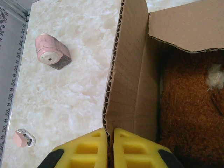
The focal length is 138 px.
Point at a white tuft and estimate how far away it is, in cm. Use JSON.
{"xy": [215, 75], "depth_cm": 20.4}
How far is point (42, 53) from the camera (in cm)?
33.5
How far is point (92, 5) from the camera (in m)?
0.430
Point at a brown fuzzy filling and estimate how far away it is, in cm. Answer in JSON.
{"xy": [189, 109], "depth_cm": 20.1}
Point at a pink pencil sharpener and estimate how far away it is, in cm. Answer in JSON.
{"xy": [53, 52], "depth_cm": 34.4}
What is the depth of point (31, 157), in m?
0.382
